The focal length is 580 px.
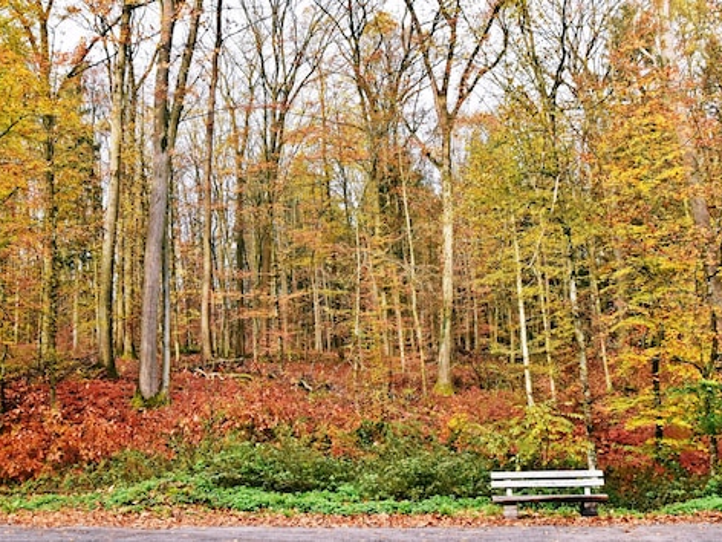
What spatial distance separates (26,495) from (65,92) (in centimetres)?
1170

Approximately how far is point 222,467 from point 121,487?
1.73 m

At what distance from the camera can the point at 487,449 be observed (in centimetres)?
1069

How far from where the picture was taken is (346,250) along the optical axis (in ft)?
62.1

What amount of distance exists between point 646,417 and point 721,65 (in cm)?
725

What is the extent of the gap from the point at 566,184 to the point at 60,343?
2719cm

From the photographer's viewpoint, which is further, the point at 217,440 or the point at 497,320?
the point at 497,320

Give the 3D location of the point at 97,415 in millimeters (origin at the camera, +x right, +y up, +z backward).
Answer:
(-5780, -3166, -12695)

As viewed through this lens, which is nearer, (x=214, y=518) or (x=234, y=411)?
(x=214, y=518)

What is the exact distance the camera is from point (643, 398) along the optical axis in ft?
32.3

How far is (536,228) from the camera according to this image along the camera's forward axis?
11831 mm

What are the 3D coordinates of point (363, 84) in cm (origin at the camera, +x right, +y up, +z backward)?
(8, 643, -1997)

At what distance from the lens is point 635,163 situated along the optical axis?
449 inches

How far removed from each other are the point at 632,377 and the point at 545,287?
329 centimetres

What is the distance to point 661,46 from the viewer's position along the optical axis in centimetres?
1352

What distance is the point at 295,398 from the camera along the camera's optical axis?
15.1 metres

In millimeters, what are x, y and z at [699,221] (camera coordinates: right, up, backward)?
(7364, 1082, -12488)

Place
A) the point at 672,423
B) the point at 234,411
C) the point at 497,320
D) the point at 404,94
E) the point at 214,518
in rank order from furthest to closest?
the point at 497,320, the point at 404,94, the point at 234,411, the point at 672,423, the point at 214,518

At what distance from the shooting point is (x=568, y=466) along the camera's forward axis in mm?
9995

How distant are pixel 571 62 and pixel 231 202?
23.6 meters

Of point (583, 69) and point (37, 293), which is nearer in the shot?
point (583, 69)

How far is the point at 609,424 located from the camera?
14381 millimetres

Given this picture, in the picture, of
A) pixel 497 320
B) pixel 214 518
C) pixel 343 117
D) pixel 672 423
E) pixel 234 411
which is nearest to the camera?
pixel 214 518
